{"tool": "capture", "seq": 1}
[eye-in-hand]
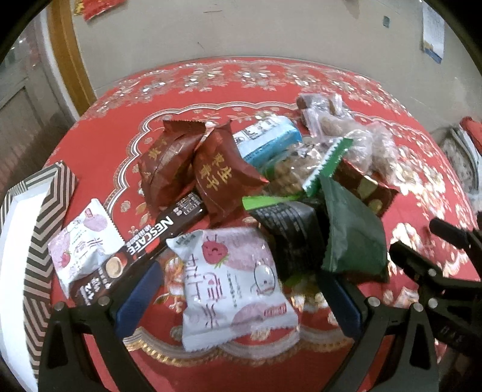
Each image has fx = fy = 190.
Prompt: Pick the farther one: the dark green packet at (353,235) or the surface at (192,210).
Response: the surface at (192,210)

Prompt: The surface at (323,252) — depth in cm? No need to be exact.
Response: ~9 cm

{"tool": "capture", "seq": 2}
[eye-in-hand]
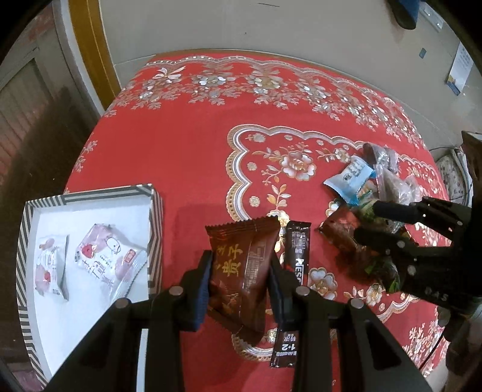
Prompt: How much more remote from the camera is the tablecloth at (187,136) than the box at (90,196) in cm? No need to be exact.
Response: ~8 cm

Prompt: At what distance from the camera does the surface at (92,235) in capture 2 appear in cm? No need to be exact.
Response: ~13 cm

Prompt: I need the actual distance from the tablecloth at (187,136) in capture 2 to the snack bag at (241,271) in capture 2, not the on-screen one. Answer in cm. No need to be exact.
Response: ~19 cm

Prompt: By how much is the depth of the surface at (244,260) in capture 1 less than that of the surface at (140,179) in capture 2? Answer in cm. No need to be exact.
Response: 9 cm

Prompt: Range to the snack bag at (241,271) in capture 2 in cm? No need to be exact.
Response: ~9 cm

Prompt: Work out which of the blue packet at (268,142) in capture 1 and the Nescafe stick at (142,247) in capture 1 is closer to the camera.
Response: the Nescafe stick

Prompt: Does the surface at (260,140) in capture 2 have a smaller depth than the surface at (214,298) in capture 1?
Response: no

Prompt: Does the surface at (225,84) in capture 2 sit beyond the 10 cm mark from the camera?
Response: yes

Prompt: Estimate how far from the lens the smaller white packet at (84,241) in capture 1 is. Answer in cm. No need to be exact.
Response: ~10 cm

